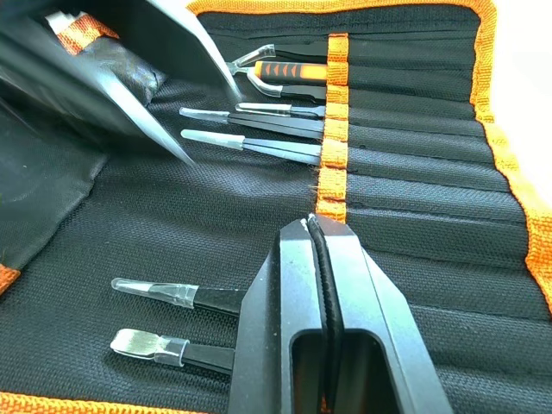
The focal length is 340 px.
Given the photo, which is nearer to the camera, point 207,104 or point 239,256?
point 239,256

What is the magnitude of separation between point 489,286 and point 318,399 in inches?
2.68

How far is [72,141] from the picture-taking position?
0.422ft

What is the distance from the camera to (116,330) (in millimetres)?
93

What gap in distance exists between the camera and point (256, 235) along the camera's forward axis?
11.3cm

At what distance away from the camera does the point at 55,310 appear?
0.314 feet

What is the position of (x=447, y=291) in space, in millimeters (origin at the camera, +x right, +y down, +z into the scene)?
(50, 26, 98)

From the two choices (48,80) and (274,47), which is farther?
(274,47)

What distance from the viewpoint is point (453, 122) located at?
0.14 meters

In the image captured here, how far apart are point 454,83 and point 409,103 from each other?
0.03 metres

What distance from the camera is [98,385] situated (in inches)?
3.30

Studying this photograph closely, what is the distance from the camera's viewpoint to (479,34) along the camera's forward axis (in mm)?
163

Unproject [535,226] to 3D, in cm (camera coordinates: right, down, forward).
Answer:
(8.3, 0.7, 10.7)

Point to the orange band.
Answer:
(329,165)

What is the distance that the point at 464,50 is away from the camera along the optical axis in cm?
16.3

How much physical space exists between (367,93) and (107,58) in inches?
4.84

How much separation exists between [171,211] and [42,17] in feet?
0.24
